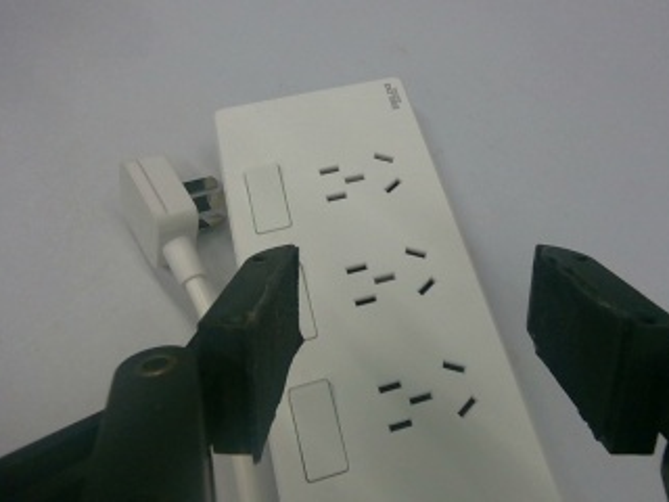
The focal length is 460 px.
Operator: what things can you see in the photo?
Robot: there's a white power strip, a white plug with its cord, and two dark gripper fingers over a pale surface.
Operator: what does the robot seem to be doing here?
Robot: it seems to be lining up its gripper to grab the white power strip.
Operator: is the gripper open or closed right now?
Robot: it's open
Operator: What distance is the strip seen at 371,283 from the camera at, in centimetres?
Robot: Roughly 16.6 cm
